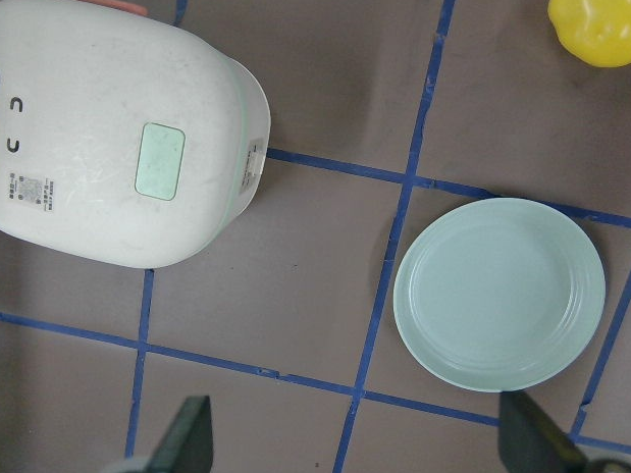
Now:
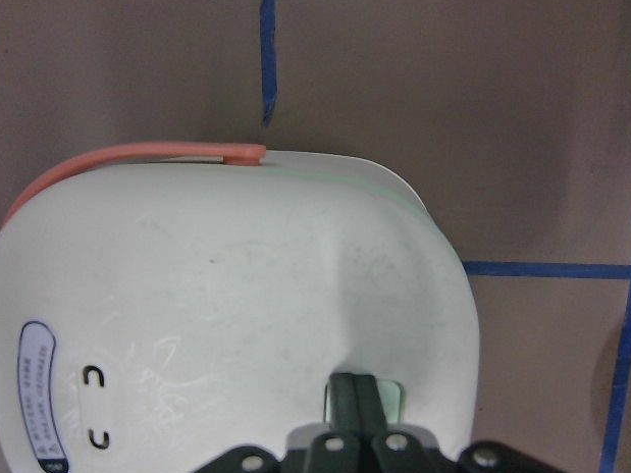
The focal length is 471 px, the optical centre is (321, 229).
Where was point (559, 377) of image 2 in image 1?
[350, 248]
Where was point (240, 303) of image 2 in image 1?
[104, 71]
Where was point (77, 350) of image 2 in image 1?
[10, 86]
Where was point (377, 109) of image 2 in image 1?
[252, 33]
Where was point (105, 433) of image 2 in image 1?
[17, 141]
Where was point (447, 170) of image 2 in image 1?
[293, 85]
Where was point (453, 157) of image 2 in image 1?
[298, 76]
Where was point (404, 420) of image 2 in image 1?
[183, 154]
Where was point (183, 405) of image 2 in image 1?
[64, 127]
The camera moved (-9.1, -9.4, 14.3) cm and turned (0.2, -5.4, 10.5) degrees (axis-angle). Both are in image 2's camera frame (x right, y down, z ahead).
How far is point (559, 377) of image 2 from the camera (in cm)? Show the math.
Same point in image 1: (350, 248)
Lens distortion: small
Corrected for the turn = (350, 248) rotated by (-0.2, 5.4, -10.5) degrees = (398, 240)
Shift in x = 398 - 559 = -161 px
Pixels from centre = 398 - 321 = 77 px
Depth = (focal length · move right - pixels from centre · move ahead) / shift = (471 · (-9.1) - 77 · 14.3) / (-161) = (-4286.1 - 1101.1) / (-161) = -5387.2 / (-161) = 33.5 cm
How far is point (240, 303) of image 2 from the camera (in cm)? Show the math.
Same point in image 1: (104, 71)
Lens distortion: small
Corrected for the turn = (104, 71) rotated by (-0.2, 5.4, -10.5) degrees = (132, 116)
Shift in y = 116 - 303 = -187 px
Pixels from centre = 116 - 229 = -113 px
Depth = (focal length · move down - pixels from centre · move ahead) / shift = (471 · (-9.4) - (-113) · 14.3) / (-187) = (-4427.4 - (-1615.9)) / (-187) = -2811.5 / (-187) = 15.0 cm
